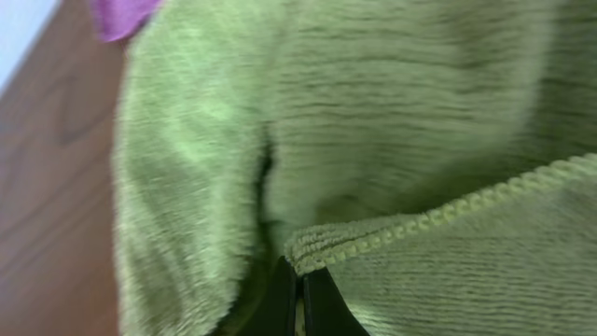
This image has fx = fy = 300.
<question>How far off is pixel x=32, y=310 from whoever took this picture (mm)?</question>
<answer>223mm.</answer>
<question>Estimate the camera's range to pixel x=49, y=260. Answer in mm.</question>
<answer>214mm.</answer>
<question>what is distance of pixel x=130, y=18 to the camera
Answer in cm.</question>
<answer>17.7cm.</answer>
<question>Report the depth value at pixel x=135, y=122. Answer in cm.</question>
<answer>13.0cm.</answer>
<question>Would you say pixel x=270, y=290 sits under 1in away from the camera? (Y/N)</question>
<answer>N.</answer>
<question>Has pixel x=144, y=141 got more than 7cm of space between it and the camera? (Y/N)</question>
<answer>Y.</answer>
